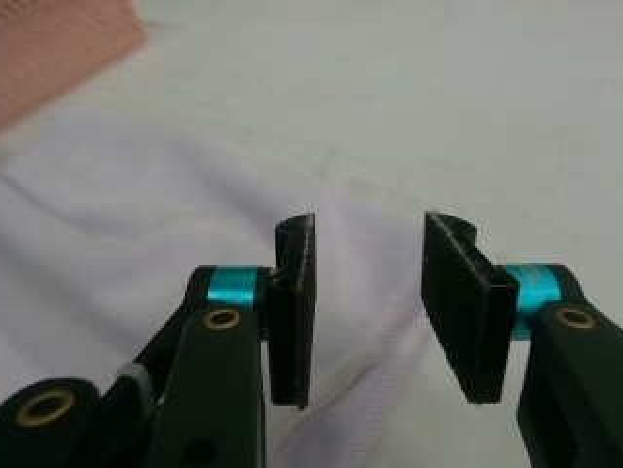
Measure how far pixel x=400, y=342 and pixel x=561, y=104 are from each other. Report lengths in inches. roughly 7.7 in
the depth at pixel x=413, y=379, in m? roughly 0.171 m
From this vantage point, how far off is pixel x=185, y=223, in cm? roughly 26.2 cm
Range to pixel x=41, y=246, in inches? roughly 10.9 in
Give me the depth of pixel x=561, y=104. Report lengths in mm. roughly 264 mm
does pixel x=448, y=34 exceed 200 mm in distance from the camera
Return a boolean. true
